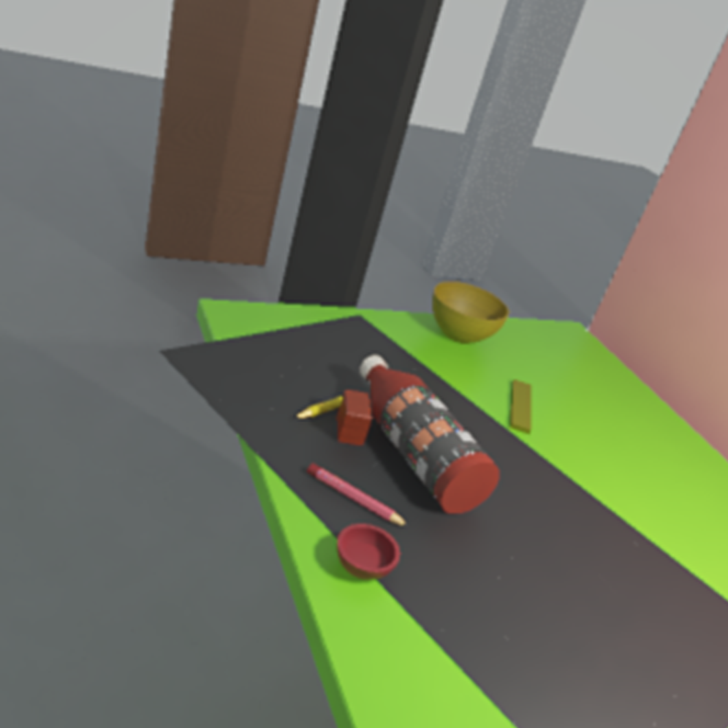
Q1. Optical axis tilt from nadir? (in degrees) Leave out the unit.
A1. 60

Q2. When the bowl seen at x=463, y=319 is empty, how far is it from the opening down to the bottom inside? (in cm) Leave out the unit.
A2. 5.5

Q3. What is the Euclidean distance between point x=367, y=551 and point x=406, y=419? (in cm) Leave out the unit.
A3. 16.5

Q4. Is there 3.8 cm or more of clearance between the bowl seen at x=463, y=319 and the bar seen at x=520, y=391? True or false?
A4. True.

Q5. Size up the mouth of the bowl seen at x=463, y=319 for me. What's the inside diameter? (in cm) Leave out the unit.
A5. 11.0

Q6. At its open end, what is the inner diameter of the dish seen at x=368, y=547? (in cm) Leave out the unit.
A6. 5.0

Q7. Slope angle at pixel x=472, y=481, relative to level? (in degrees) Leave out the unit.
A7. 90

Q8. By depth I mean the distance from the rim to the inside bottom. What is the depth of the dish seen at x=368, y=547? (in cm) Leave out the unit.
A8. 1.5

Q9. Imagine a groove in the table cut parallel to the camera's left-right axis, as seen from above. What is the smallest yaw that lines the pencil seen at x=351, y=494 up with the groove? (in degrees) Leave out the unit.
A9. 30

